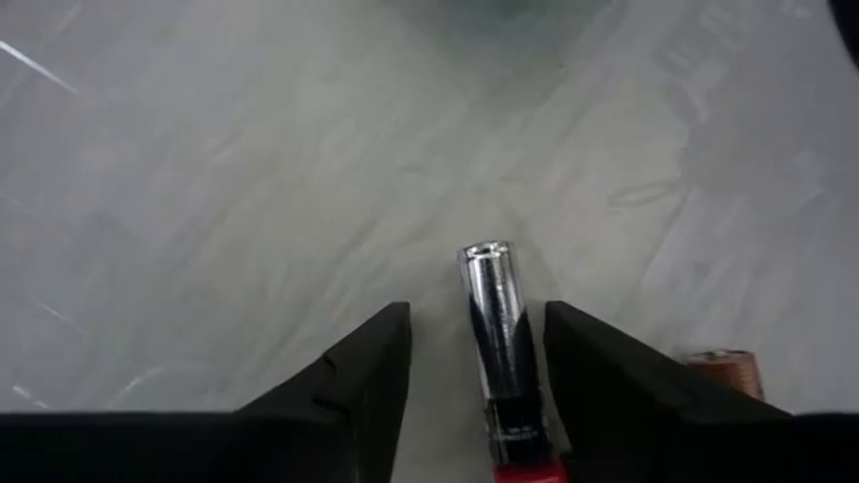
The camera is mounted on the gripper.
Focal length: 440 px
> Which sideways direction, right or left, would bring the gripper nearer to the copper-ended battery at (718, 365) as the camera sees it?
right
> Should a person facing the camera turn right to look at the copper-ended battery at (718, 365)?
no
